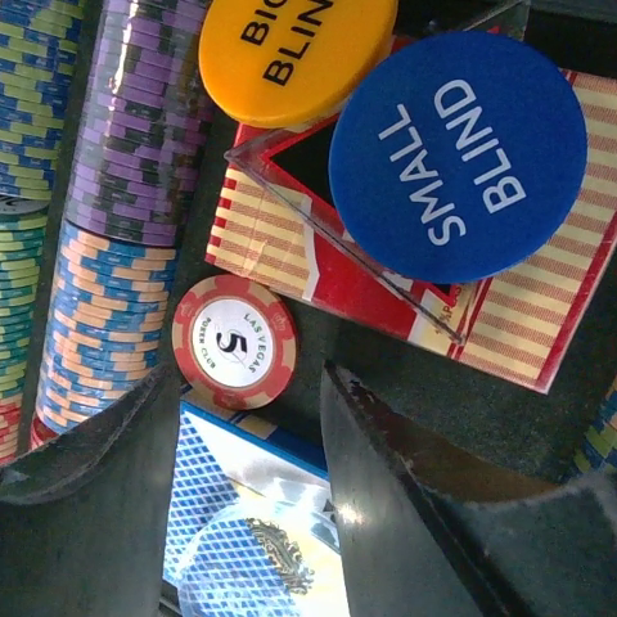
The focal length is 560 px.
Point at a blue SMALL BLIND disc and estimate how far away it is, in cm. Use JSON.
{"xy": [459, 154], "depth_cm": 10.8}
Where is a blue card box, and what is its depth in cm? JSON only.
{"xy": [255, 516], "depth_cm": 15.7}
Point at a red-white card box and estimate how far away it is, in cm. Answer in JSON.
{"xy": [544, 298], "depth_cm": 11.8}
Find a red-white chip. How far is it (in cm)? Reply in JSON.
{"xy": [235, 342], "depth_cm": 15.7}
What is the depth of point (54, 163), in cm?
17.7
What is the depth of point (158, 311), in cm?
16.8
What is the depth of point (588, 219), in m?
0.112
